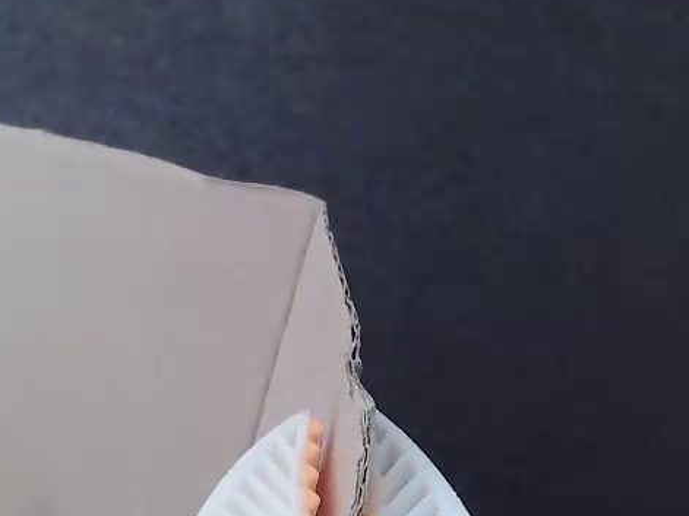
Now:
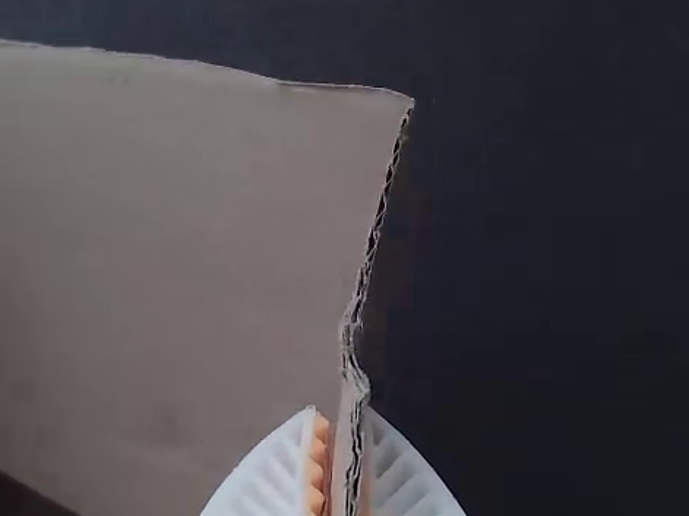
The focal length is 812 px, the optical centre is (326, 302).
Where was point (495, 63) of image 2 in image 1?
[388, 95]
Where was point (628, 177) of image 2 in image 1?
[528, 218]
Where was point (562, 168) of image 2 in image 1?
[455, 210]
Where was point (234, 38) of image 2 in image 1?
[120, 71]
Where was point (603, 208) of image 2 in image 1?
[499, 252]
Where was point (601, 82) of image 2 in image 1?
[503, 114]
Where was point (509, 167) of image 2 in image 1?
[398, 209]
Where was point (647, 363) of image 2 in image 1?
[544, 420]
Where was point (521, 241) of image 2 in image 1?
[408, 290]
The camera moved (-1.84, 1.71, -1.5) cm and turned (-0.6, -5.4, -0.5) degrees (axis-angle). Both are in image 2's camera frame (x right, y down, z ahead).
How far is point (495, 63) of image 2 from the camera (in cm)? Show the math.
Match in image 1: (388, 95)
Lens distortion: too large to triangulate
Depth ≈ 35.6 cm
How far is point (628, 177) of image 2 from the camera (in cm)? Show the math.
Match in image 1: (528, 218)
Lens distortion: too large to triangulate
Depth ≈ 31.6 cm
